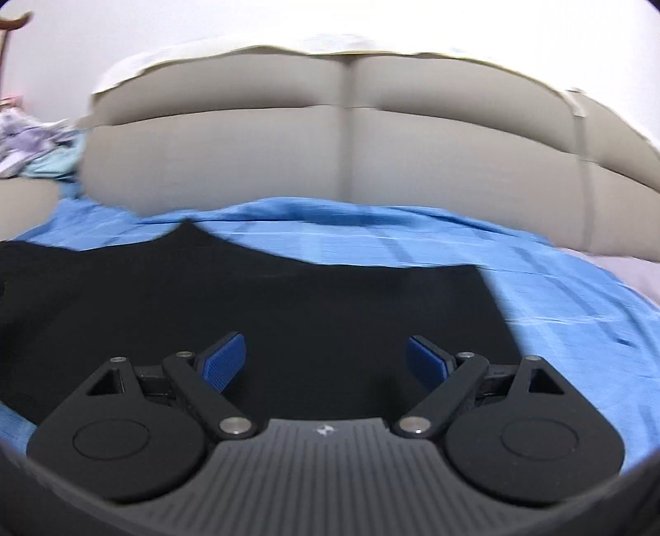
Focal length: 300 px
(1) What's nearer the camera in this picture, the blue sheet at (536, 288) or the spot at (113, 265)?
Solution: the spot at (113, 265)
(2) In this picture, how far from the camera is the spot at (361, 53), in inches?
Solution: 23.1 inches
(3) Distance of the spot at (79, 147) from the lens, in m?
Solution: 0.598 meters
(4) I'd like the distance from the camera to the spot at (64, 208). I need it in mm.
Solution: 497 millimeters
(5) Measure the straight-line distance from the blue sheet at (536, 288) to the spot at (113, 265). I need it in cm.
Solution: 47.5 centimeters
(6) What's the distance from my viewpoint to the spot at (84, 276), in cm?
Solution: 24.0 centimeters
